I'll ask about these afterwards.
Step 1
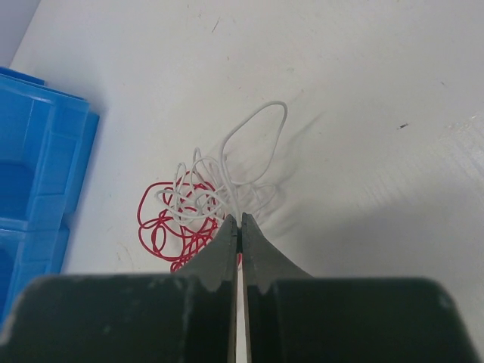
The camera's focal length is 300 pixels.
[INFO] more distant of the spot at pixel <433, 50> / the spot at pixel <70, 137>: spot at pixel <70, 137>
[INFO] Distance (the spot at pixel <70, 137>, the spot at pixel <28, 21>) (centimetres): 35
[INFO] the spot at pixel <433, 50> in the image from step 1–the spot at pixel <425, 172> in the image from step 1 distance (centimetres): 7
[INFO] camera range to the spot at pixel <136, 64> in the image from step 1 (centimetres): 31
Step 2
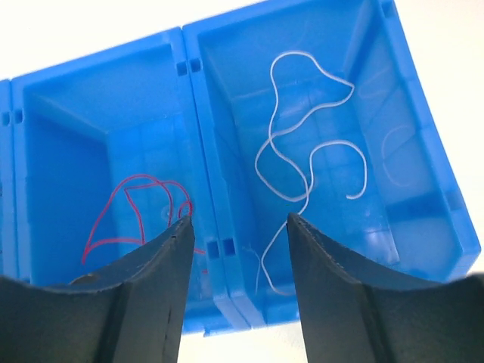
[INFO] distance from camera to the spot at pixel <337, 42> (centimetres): 26
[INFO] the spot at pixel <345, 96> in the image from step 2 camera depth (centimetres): 30
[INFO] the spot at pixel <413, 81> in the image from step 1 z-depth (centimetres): 16
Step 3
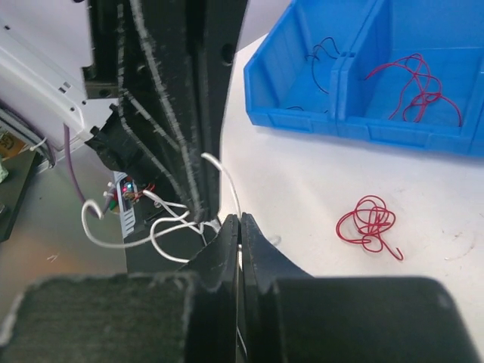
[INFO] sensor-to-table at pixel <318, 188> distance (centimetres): 41
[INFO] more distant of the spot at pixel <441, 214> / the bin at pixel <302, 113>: bin at pixel <302, 113>
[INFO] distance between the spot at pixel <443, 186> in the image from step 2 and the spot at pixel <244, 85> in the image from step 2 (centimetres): 20
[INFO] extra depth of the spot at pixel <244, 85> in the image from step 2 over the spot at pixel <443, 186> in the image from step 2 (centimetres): 12
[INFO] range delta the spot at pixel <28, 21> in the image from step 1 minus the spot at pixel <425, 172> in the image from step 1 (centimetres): 35
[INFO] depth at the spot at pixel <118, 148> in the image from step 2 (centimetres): 34
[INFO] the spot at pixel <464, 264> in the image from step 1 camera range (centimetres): 14
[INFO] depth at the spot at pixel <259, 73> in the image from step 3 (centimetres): 47
